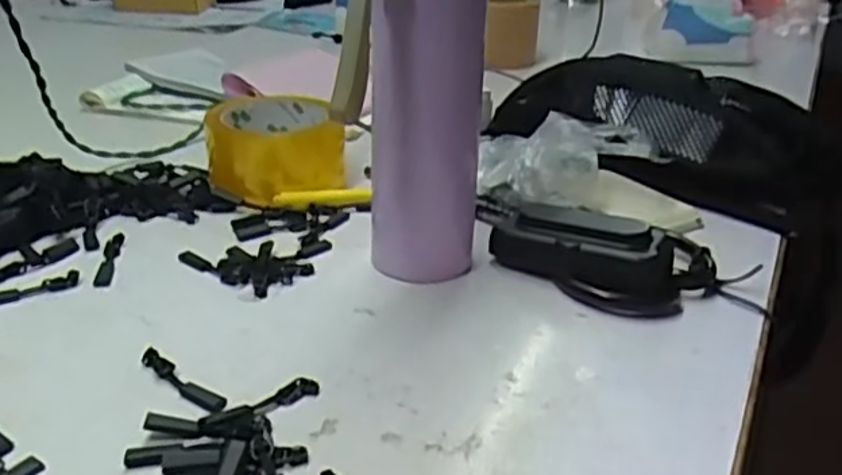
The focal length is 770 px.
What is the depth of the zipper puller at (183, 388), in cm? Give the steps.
Edge pixels: (143, 355), (222, 410)
True size ≈ 4.6 cm
Size in the image = √((222 - 143)² + (410 - 355)²) = 96 px
Depth = focal length · true size / size in the image = 770 · 4.6 / 96 = 36.9 cm
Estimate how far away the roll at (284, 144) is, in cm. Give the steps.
Edge pixels: (207, 151), (344, 151)
True size ≈ 10.4 cm
Size in the image = 344 - 207 = 137 px
Depth = focal length · true size / size in the image = 770 · 10.4 / 137 = 58.5 cm
